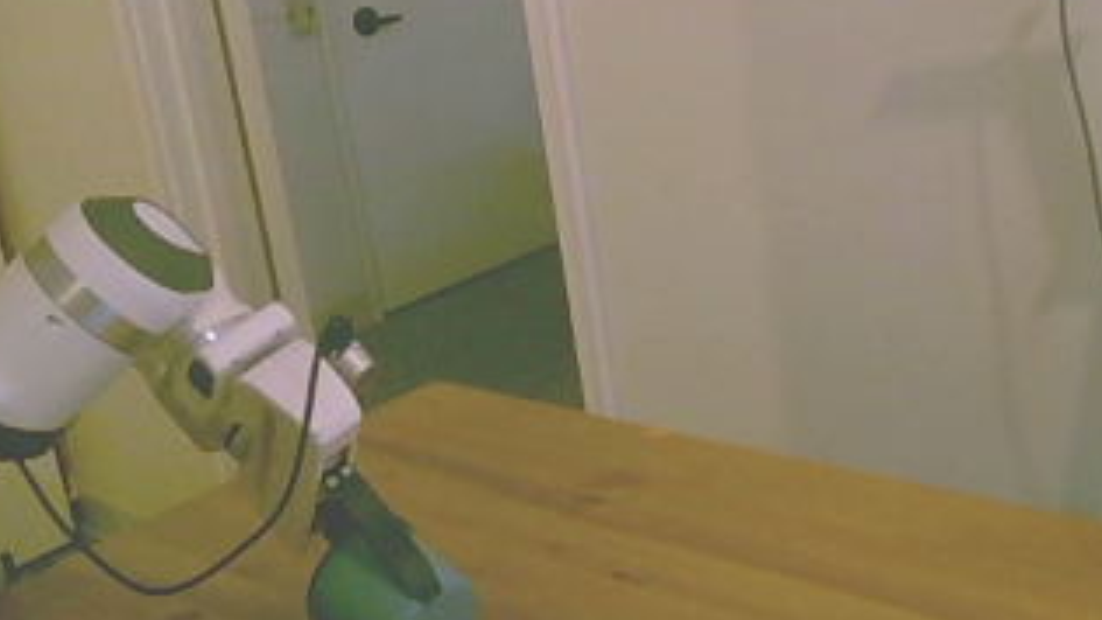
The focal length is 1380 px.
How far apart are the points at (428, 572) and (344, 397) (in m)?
0.127
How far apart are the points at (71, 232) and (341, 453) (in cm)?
21.3
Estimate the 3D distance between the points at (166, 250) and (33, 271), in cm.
7.6
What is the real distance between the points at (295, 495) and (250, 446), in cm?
4.8
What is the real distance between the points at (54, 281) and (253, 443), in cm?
17.3
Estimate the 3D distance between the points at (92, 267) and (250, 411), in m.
0.134
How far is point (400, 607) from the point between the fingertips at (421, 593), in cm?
2.2
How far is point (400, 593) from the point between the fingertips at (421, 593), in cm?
2.3
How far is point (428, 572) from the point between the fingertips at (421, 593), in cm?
2.7
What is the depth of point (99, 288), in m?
0.819
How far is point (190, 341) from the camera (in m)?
0.904
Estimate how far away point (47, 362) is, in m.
0.820
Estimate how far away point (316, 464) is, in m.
0.858
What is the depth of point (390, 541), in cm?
86.9
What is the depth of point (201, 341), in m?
0.898
